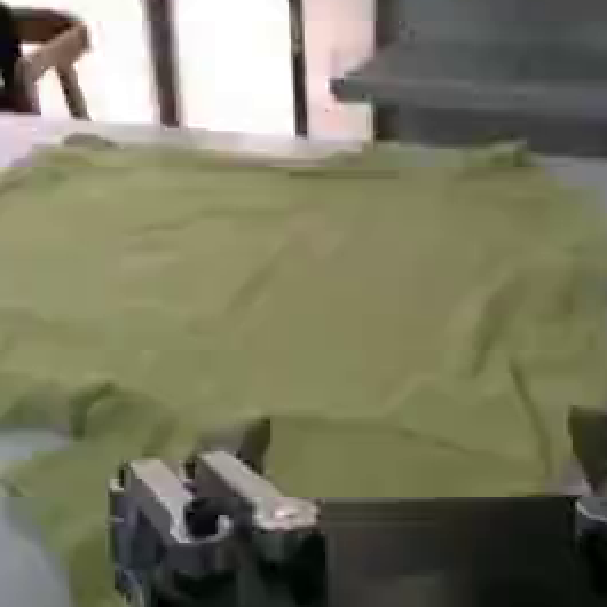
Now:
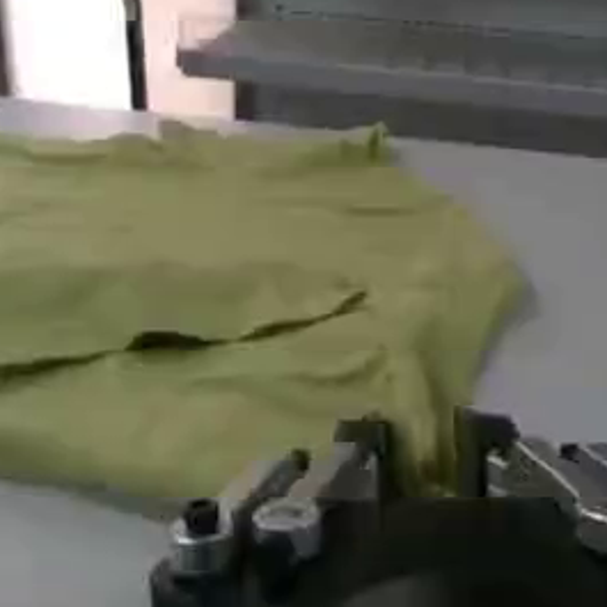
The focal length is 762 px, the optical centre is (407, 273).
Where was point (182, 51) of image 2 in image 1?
[334, 80]
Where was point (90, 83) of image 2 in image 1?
[248, 108]
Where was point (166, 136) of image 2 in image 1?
[361, 157]
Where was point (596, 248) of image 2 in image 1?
out of view
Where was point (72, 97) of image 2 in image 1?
[232, 120]
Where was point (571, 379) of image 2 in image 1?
out of view
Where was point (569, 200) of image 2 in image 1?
out of view
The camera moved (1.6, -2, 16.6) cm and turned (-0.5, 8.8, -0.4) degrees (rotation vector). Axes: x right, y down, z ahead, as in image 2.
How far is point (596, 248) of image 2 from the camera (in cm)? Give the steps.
In image 1: out of view, so can't triangulate
Depth ≈ 39.7 cm
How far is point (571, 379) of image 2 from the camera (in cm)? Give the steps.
In image 1: out of view, so can't triangulate
Depth ≈ 28.3 cm
